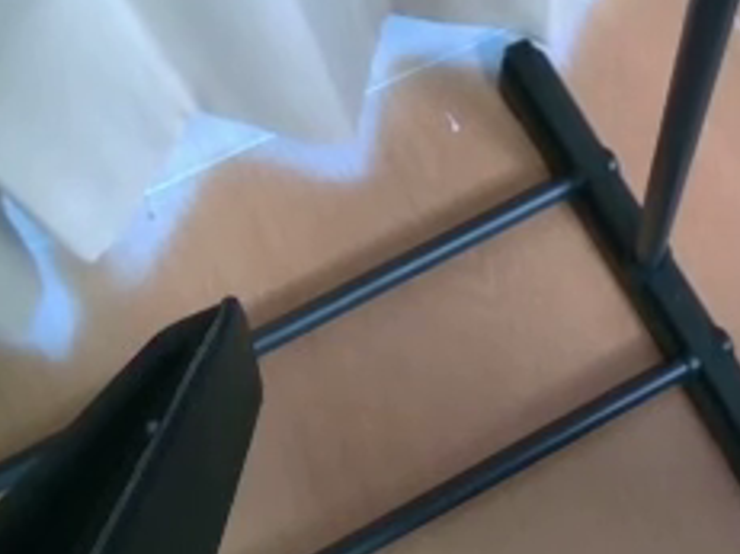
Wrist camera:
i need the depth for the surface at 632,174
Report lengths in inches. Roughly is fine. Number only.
31
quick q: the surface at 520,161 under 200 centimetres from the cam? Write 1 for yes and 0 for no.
1
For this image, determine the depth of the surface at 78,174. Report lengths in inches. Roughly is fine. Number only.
28
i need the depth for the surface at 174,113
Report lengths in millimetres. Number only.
793
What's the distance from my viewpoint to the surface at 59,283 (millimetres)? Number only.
833
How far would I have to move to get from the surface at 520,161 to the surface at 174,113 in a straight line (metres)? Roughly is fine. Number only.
0.25
